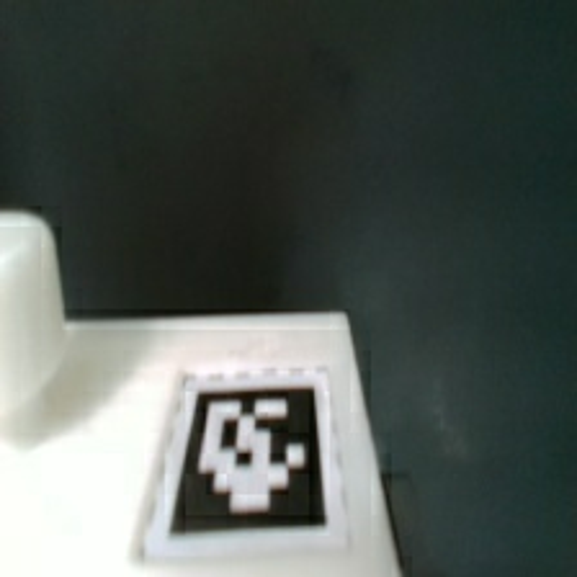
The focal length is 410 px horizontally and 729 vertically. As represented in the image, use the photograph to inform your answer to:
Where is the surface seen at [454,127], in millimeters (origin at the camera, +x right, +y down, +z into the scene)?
(48, -26, 120)

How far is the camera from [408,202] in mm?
125

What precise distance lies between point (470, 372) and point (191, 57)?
0.11m

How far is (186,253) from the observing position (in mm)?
129

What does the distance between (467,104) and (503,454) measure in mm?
73

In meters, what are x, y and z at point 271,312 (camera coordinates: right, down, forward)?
(-0.007, 0.005, 0.133)

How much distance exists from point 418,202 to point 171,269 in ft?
0.26

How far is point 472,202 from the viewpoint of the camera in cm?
12.5

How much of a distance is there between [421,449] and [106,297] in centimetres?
11.1

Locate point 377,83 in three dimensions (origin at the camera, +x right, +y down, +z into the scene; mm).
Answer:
(24, -32, 117)

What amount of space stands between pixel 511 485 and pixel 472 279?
0.05 m

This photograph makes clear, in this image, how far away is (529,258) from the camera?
13.0 centimetres

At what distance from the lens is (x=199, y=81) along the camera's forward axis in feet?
0.38

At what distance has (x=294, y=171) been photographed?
0.403 feet

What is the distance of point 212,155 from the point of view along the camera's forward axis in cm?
12.2

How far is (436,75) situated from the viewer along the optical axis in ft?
0.38

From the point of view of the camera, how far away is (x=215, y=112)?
0.12 m
